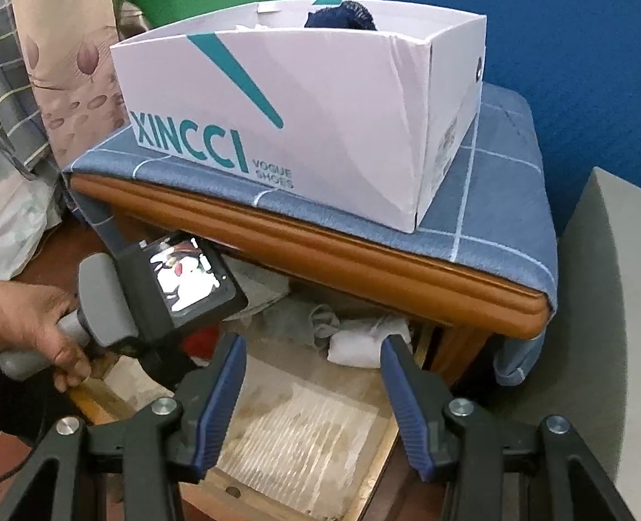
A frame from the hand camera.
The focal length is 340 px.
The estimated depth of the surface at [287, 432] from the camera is 31.8 cm.
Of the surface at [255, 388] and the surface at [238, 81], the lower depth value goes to the surface at [238, 81].
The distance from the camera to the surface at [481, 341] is 23.6 cm.
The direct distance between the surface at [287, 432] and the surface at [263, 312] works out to 13.7 cm.
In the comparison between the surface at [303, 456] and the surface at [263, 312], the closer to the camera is the surface at [303, 456].
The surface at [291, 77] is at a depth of 15.8 cm.
